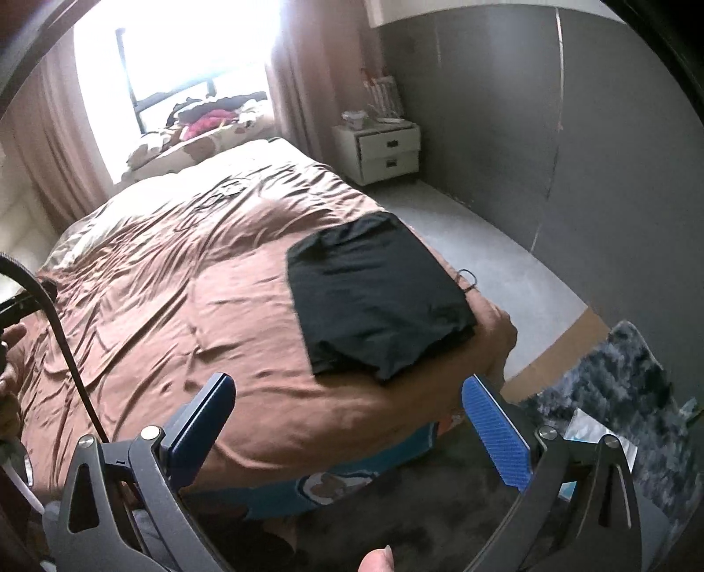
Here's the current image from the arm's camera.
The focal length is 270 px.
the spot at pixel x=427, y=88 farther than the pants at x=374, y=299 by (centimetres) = 95.3
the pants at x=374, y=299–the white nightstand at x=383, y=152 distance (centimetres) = 147.1
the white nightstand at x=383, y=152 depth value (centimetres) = 155.2
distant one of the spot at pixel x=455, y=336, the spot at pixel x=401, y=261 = spot at pixel x=401, y=261
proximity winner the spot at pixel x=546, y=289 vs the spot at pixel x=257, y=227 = spot at pixel x=257, y=227
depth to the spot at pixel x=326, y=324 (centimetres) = 40.1
